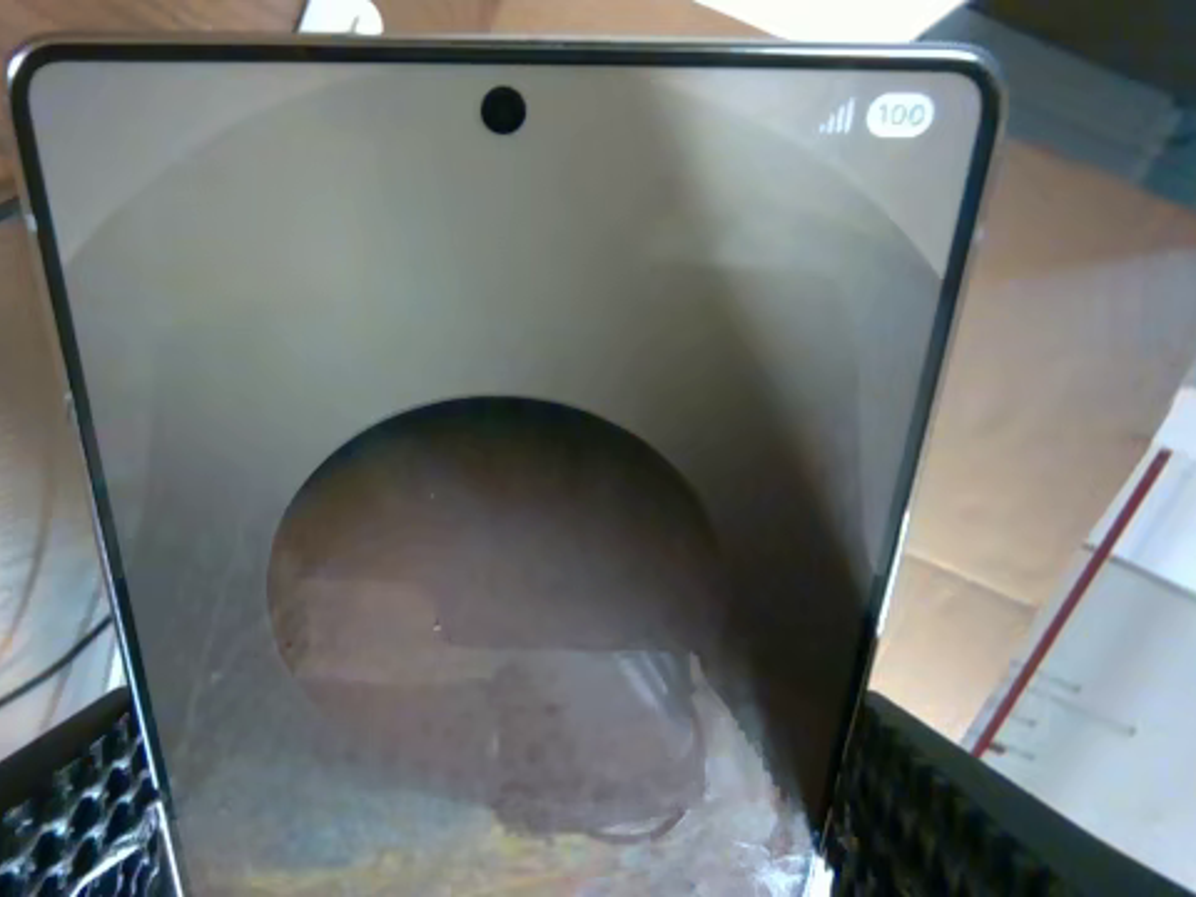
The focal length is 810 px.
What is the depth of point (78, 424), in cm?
7.6
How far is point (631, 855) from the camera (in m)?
0.10
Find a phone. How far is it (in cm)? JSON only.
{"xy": [504, 297], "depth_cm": 7.3}
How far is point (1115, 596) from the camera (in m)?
2.75
